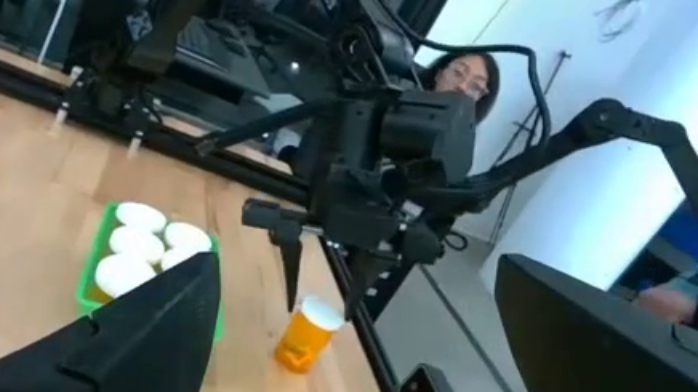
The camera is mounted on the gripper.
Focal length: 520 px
1. What is the depth gap between the gripper fingertips and the white cap seen at column 135, row 242, along the approach direction only in centimetres? Use a full sentence.
The white cap seen at column 135, row 242 is 29.5 centimeters ahead.
2. Would the gripper have to move left or right to meet the slatted green plastic basket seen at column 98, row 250? Tell me briefly.
Left for the slatted green plastic basket.
3. Left/right offset of the white cap seen at column 135, row 242 with respect to the end effector in centimetres? Tell me briefly.
From here, 14.8 centimeters to the left.
4. if the hand moves 20 centimeters straight ahead, does it still fall short of the slatted green plastic basket
Yes.
